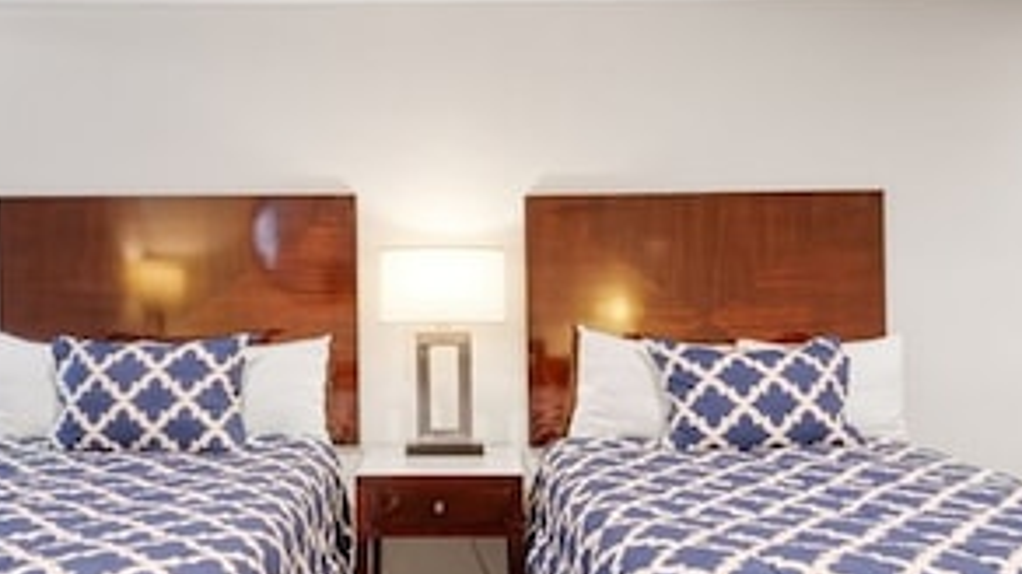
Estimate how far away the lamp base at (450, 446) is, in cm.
380.1
